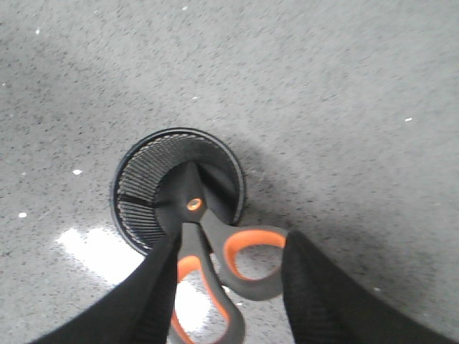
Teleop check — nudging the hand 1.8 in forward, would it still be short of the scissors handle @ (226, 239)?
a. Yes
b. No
a.
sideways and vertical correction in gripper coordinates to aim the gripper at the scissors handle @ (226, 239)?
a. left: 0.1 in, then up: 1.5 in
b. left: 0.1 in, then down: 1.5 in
b.
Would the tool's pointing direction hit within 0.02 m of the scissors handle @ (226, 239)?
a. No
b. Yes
a.
